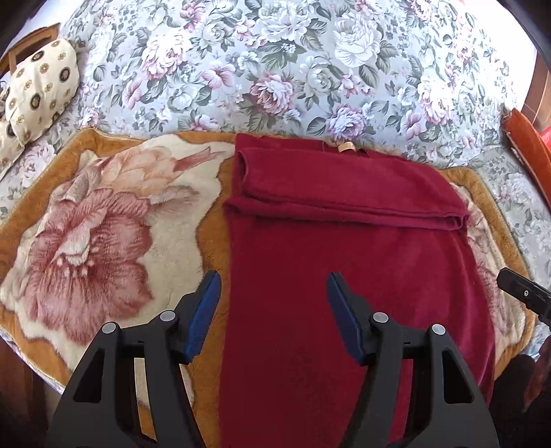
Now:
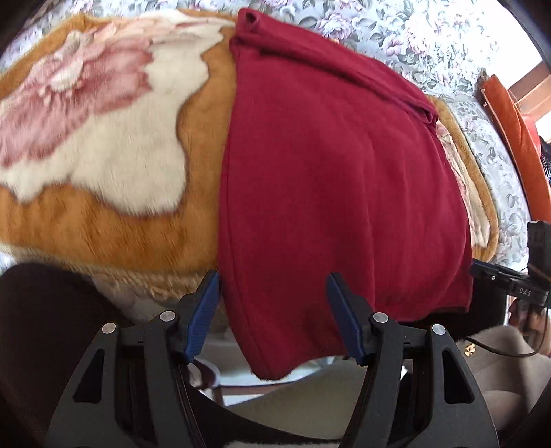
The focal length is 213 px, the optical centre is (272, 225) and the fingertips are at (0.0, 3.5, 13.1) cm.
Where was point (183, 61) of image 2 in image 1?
[179, 246]
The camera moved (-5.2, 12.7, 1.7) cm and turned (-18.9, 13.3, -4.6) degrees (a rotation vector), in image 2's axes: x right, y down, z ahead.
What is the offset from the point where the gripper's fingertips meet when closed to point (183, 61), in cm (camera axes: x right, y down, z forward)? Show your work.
Same point in image 1: (179, 246)
Lens distortion: too large to triangulate
Estimated depth ~ 16.9 cm
Right of the camera ~ -9.9 cm
Down from the camera ~ -18.3 cm
Offset = (right, down, depth) - fingertips = (-9.9, -18.3, 16.9) - (0.0, 3.5, 13.1) = (-9.9, -21.8, 3.8) cm
Would closing now pinch that exact spot? no
